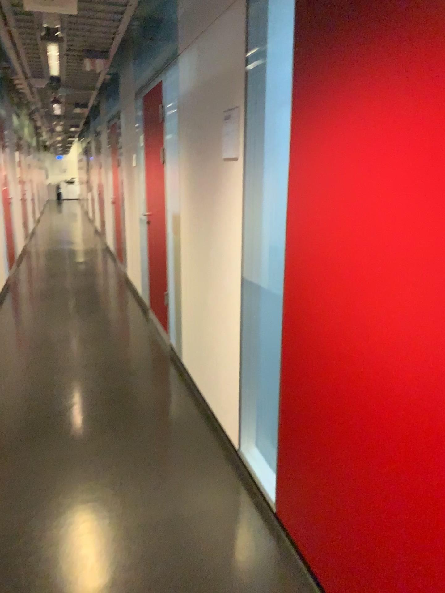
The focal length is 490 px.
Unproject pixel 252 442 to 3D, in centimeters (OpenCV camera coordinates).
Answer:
(15, 75, 243)

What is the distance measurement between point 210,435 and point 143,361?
1264 mm

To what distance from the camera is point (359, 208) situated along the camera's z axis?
1.29 m

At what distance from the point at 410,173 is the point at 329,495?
101 centimetres

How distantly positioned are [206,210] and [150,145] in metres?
1.65

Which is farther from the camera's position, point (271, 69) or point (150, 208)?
point (150, 208)

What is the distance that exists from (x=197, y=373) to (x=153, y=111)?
6.89 ft

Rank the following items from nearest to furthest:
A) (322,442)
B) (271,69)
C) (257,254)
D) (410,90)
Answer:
1. (410,90)
2. (322,442)
3. (271,69)
4. (257,254)

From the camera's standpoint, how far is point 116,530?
2.01 meters

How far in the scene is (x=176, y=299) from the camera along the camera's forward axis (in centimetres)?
352

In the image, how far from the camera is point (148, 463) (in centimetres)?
250

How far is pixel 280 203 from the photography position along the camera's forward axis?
1.96 meters

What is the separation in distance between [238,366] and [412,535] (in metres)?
1.32

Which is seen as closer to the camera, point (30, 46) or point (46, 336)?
point (30, 46)

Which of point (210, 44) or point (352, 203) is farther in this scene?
point (210, 44)

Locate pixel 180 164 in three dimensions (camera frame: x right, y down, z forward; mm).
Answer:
(-259, -799, 3131)

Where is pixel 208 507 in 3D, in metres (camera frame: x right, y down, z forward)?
(-0.06, 0.96, 2.17)

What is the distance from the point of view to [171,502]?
219cm

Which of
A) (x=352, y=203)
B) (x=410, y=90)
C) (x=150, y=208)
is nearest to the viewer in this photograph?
(x=410, y=90)

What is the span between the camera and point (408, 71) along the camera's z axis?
3.56 ft

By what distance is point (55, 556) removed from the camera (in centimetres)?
188

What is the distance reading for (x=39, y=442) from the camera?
268cm

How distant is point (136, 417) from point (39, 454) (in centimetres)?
61
